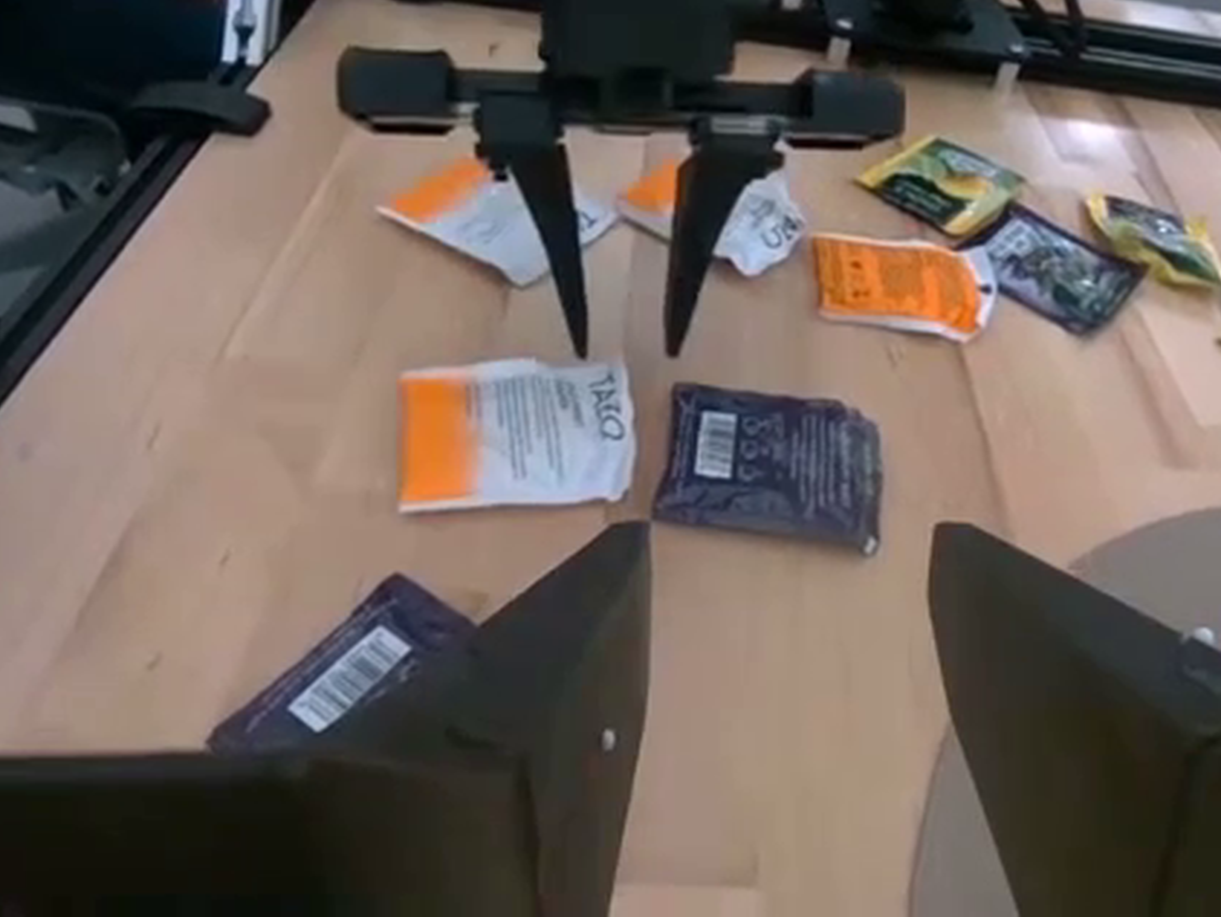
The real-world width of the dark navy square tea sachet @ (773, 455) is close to 7.3cm.
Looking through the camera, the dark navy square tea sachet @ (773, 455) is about 32.3cm away.
